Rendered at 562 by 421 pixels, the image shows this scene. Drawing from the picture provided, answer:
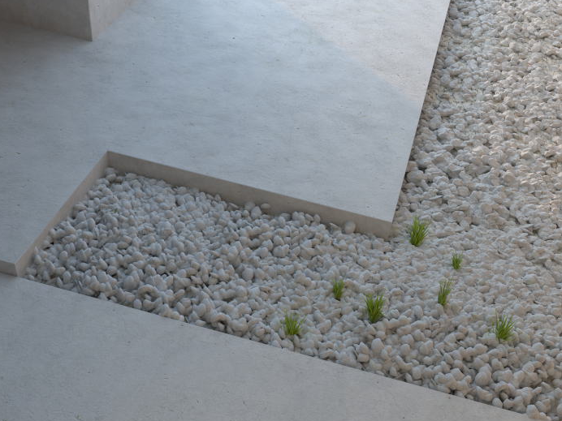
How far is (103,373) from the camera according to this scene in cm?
223

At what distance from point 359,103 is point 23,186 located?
5.13ft

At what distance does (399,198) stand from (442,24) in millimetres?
1570

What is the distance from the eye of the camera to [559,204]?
10.3 feet

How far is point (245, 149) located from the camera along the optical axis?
3.09 meters

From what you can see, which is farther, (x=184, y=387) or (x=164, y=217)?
(x=164, y=217)

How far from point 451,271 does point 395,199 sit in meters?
0.38

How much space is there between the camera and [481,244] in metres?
2.88

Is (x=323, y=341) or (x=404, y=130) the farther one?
(x=404, y=130)

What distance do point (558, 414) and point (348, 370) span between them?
708 millimetres

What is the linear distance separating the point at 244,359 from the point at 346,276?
1.85 feet

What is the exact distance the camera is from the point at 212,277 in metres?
2.59

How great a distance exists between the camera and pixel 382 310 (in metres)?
2.55

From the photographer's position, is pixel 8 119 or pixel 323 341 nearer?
pixel 323 341

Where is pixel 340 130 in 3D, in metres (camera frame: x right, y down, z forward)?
(0.27, -0.36, 3.27)

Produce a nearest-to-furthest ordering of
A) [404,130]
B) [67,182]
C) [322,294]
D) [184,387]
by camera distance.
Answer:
[184,387] < [322,294] < [67,182] < [404,130]

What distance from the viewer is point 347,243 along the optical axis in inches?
110

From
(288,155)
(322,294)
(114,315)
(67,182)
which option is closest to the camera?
(114,315)

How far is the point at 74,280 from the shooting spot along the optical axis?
2.59 m

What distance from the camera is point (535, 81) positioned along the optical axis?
156 inches

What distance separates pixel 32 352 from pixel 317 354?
0.91 m

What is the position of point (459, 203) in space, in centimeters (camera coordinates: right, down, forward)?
(76, -3, 303)

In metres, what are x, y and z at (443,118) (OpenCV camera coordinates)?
(0.82, -0.46, 3.63)
